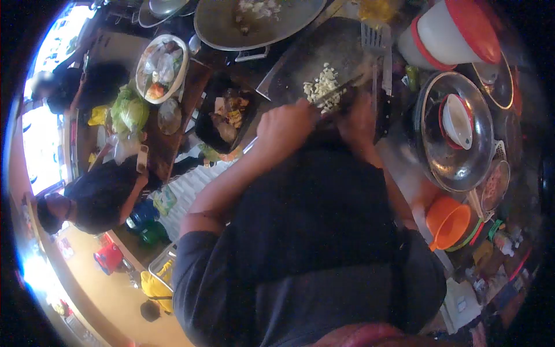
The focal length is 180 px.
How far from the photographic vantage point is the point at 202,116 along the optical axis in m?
1.001

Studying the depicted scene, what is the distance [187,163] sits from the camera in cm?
156.0

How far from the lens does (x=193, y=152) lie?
1518mm

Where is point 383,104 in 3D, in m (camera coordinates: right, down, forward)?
(0.247, -0.171, 0.355)

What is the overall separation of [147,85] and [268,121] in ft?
2.221

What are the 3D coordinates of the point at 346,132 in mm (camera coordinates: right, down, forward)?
(143, -95, 369)

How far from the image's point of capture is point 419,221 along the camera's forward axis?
484mm

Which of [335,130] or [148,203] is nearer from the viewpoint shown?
[335,130]

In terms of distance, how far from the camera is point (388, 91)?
0.343 m

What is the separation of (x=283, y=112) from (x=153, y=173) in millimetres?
895

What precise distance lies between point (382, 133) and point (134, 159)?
1.176 m

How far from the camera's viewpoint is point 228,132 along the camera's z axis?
0.983 m

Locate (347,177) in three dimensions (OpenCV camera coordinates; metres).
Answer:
(0.120, 0.004, 0.311)

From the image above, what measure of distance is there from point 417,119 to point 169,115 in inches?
37.22

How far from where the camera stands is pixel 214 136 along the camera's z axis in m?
1.011

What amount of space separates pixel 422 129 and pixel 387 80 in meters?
0.146

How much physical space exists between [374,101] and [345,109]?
0.079 m

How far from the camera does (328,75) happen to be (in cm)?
36.3

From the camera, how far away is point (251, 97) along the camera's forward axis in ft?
3.139
